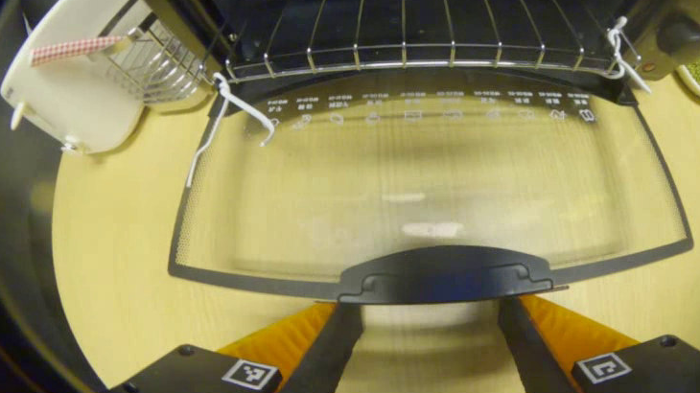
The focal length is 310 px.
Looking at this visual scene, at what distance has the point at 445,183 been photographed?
167 millimetres

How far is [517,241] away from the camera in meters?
0.149

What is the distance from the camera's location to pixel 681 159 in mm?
124

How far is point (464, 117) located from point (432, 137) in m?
0.026

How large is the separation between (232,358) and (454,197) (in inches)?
5.58

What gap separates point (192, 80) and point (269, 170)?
11.2 cm

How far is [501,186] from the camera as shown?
0.159 metres

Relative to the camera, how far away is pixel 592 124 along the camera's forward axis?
0.497ft

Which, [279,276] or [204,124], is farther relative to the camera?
[204,124]

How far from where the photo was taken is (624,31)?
0.095 meters

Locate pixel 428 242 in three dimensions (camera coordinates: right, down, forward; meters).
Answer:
(0.041, 0.029, 0.161)

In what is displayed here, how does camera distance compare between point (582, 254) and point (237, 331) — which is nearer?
point (582, 254)

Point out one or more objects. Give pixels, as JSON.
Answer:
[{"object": "white appliance", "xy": [75, 87]}, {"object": "wire basket", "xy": [156, 63]}]

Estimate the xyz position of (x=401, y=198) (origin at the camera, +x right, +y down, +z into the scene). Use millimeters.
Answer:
(29, 2, 171)

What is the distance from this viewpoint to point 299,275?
17.3 centimetres

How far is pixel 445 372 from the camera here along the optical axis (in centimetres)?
14.0

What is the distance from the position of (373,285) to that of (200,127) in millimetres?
194
